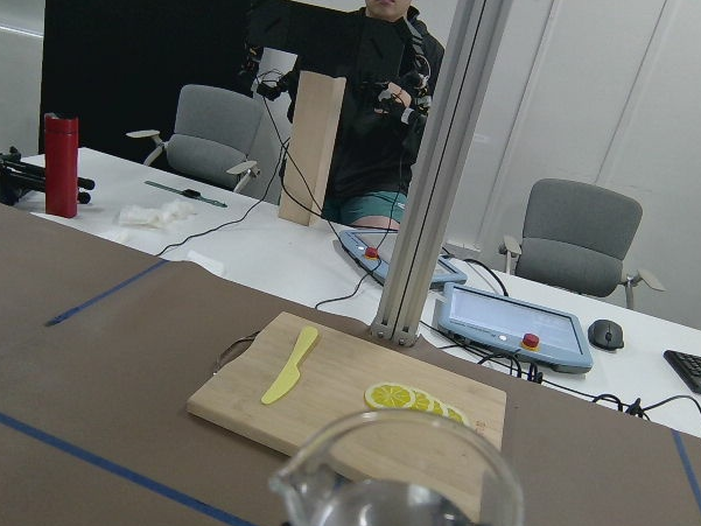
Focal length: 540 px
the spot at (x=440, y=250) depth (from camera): 73 cm
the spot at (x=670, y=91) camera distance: 227 cm
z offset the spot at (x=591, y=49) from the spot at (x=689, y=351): 105 cm
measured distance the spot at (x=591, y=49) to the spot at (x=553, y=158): 47 cm
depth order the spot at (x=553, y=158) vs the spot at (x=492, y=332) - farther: The spot at (x=553, y=158)
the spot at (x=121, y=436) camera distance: 53 cm
